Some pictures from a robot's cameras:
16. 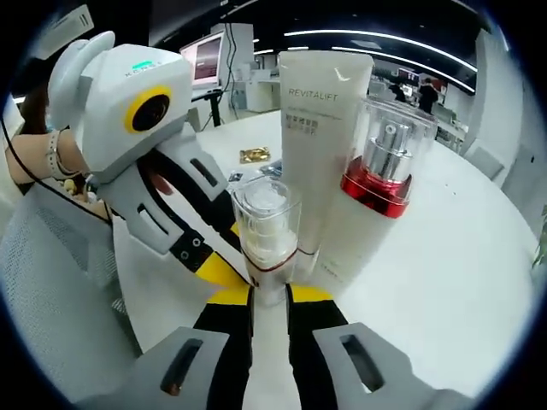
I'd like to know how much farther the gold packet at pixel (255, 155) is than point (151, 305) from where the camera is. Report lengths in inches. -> about 9.3 inches
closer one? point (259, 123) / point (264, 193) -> point (264, 193)
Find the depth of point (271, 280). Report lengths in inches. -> about 4.3 inches
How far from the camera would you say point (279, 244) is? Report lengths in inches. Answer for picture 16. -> about 3.5 inches
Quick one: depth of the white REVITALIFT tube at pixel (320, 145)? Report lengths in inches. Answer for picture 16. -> about 3.9 inches
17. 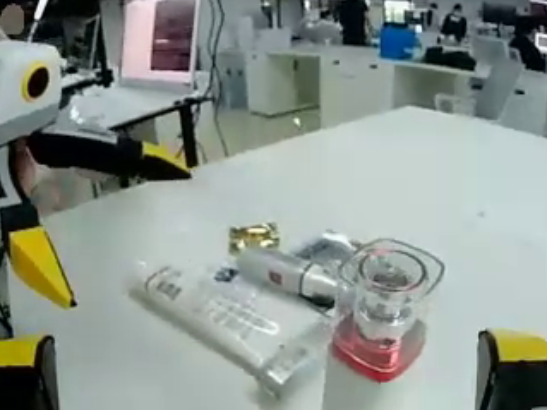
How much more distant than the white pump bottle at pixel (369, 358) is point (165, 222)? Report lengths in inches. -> about 14.8 inches
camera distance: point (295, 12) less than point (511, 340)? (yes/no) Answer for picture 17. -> no
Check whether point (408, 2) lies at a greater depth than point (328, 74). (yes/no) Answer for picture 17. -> yes
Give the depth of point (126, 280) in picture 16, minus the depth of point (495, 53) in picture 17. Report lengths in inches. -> -95.9 inches
